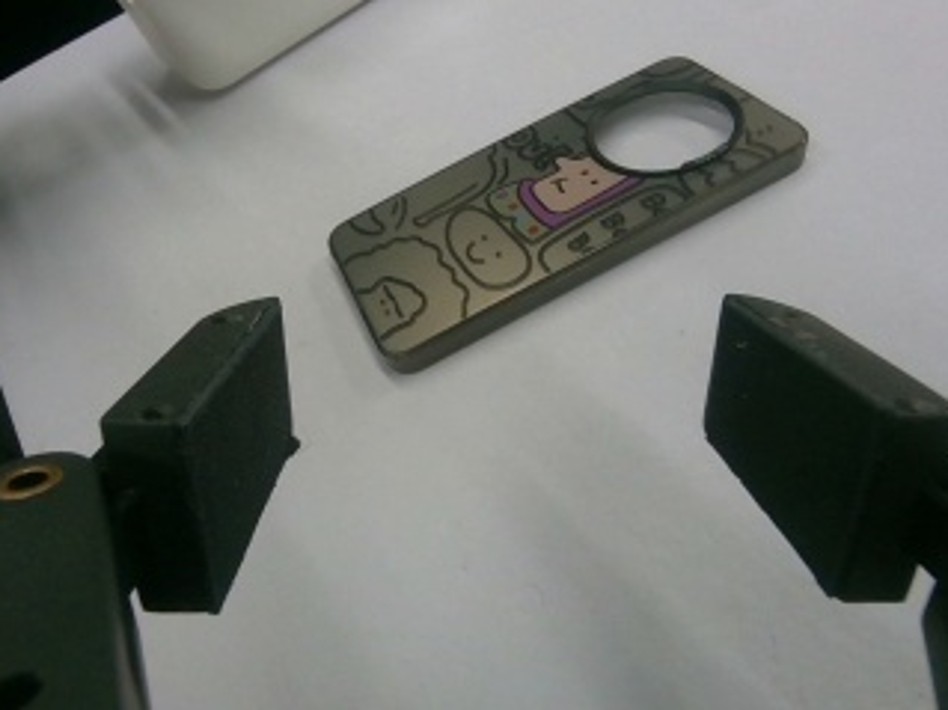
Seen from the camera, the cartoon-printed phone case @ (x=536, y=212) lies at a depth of 22.8 centimeters.
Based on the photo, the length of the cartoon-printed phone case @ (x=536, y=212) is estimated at 16.1 centimeters.
